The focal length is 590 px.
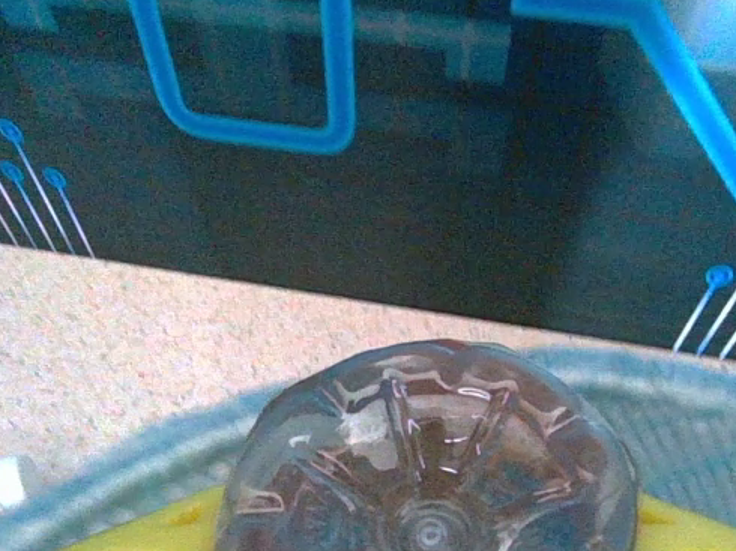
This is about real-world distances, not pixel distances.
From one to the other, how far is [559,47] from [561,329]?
231mm

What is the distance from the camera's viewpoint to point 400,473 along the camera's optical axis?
7.4cm

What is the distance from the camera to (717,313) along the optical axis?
414mm

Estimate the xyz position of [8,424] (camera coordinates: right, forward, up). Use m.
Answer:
(-0.252, 0.424, -0.105)

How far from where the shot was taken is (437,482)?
73mm

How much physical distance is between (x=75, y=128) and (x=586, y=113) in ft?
1.136

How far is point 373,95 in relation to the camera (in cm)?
36.0

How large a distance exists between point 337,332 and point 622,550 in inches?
16.13

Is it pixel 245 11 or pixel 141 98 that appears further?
pixel 141 98

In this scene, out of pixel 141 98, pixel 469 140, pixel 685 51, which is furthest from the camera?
pixel 141 98

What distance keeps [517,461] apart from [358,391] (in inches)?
0.94

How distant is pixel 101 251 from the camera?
0.527 meters

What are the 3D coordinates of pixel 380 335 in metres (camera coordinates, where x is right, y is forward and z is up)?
(0.011, 0.469, -0.048)

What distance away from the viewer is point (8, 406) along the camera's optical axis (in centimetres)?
43.4

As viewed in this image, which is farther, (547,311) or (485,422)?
(547,311)

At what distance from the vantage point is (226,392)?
0.437 meters

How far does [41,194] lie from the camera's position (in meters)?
0.492

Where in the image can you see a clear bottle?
(424, 517)
